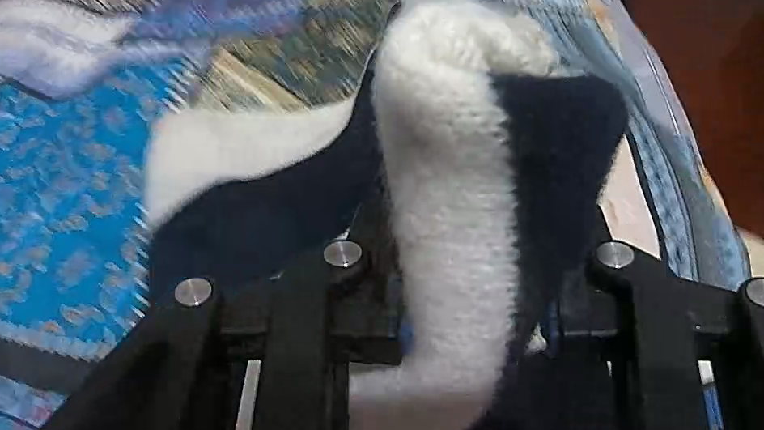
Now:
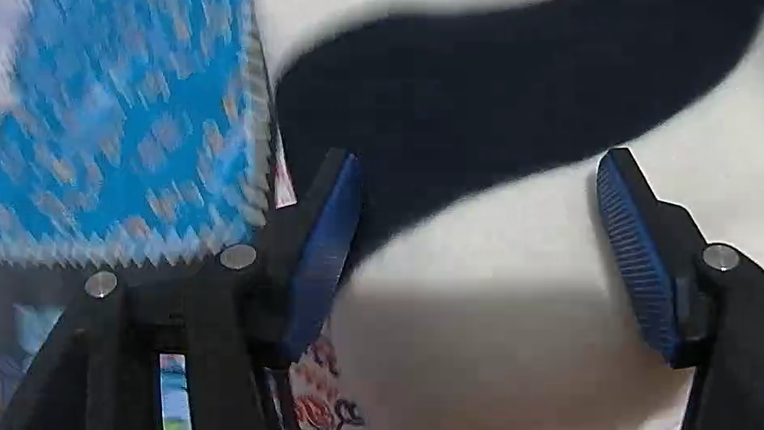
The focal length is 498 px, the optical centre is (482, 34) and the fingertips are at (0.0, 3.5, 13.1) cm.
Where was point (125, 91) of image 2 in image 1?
[52, 215]
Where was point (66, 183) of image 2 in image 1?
[3, 276]
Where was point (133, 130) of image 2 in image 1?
[57, 249]
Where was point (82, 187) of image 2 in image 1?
[15, 283]
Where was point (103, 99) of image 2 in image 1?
[36, 216]
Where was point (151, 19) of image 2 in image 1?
[81, 159]
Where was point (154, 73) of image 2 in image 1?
[76, 208]
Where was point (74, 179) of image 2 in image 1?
[10, 275]
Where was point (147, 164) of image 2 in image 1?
[65, 281]
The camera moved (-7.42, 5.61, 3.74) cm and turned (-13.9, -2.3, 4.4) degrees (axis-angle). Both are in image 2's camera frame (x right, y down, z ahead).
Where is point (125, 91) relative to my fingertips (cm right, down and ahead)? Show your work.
In image 1: (52, 215)
Lens distortion: too large to triangulate
Depth: about 22.9 cm
Right of the camera: about -20.4 cm
Down from the camera: about 3.2 cm
From the fingertips = (right, down, depth) - fingertips = (-20.4, 3.2, 22.9) - (0.0, 3.5, 13.1) = (-20.4, -0.3, 9.8) cm
Between the fingers? no
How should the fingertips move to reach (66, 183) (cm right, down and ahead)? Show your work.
In image 1: (3, 276)
Lens distortion: too large to triangulate
Depth: about 19.6 cm
Right of the camera: about -23.3 cm
Down from the camera: about 8.4 cm
From the fingertips = (right, down, depth) - fingertips = (-23.3, 8.4, 19.6) - (0.0, 3.5, 13.1) = (-23.3, 4.9, 6.5) cm
Between the fingers? no
